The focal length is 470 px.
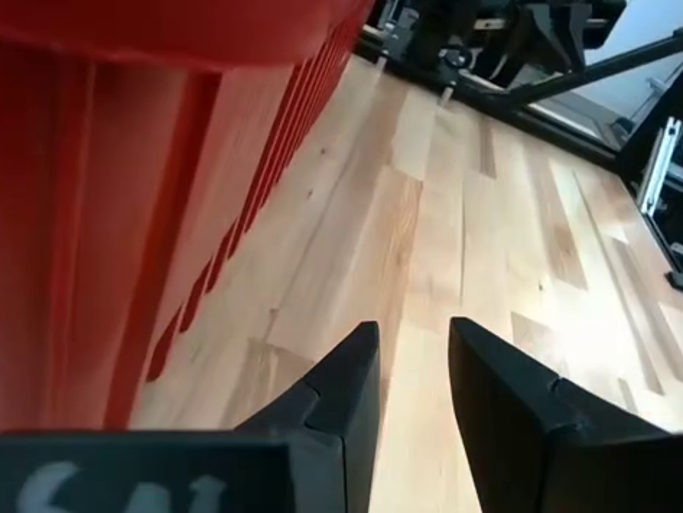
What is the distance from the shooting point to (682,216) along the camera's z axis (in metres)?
0.736

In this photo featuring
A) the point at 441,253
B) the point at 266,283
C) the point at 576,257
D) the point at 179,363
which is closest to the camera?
the point at 179,363

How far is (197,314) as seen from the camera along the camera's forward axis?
10.67 inches

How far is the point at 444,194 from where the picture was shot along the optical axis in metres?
0.476

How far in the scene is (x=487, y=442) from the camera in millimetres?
77

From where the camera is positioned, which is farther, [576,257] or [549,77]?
[549,77]

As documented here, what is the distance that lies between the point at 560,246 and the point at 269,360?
35.4cm

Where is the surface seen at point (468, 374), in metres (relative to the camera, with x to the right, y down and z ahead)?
(0.024, 0.022, 0.085)

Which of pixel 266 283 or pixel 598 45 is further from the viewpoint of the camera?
pixel 598 45

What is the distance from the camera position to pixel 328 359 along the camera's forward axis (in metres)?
0.081

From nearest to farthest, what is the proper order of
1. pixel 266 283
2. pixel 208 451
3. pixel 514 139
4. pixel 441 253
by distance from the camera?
1. pixel 208 451
2. pixel 266 283
3. pixel 441 253
4. pixel 514 139

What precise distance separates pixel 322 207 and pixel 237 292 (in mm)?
124

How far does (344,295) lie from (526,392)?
0.834 feet

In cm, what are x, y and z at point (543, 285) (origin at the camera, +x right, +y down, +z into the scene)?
(18.3, 2.6, 41.1)

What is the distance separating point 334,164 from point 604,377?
29.4 cm

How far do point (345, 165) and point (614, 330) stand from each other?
287 millimetres

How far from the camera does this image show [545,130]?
72.2 cm

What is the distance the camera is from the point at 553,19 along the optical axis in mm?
492

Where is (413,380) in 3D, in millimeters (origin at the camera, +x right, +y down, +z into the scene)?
(44, 76, 282)

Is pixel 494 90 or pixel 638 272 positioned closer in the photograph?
pixel 638 272

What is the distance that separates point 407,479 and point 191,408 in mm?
113

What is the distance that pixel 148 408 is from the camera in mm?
223

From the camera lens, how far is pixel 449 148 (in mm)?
568
